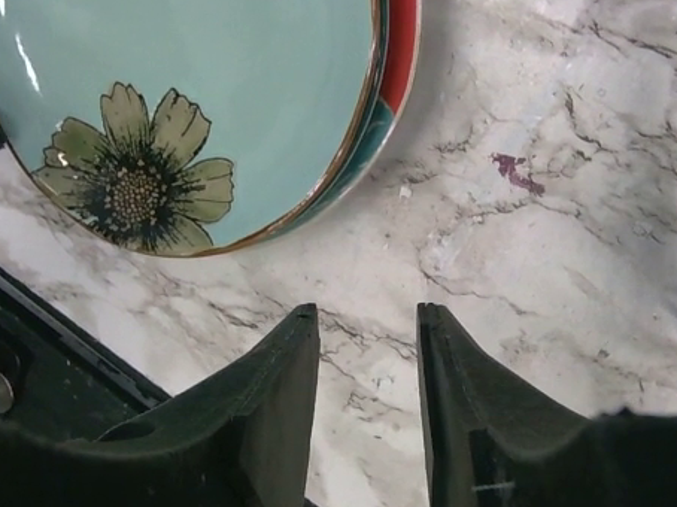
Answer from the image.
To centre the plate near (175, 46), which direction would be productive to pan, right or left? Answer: left
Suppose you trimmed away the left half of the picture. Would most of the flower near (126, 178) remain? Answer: no
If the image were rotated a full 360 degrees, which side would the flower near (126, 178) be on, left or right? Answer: left
